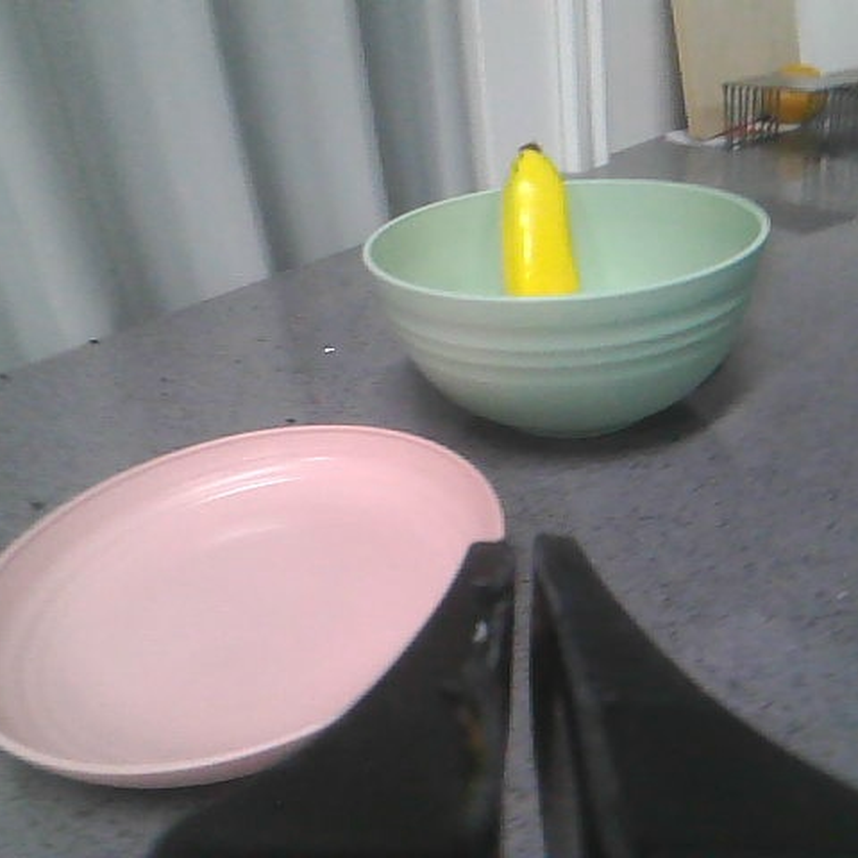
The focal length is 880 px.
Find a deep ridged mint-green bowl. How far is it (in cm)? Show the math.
Position in the image: (580, 365)
Endpoints: (398, 331), (749, 287)
Size in the image = sqrt((749 - 398)^2 + (331 - 287)^2) = 354 px
Physical size ≈ 15.8 cm
Distance = focal length * physical size / size in the image = 880 * 15.8 / 354 = 39.3 cm
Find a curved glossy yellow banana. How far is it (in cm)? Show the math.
Position in the image: (540, 267)
Endpoints: (503, 221), (567, 218)
Size in the image = sqrt((567 - 503)^2 + (221 - 218)^2) = 64 px
Physical size ≈ 3.5 cm
Distance = focal length * physical size / size in the image = 880 * 3.5 / 64 = 48.1 cm
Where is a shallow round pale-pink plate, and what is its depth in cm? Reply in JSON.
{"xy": [195, 615], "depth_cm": 34.1}
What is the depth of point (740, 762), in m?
0.06
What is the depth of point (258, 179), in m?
0.72
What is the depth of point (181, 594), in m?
0.35
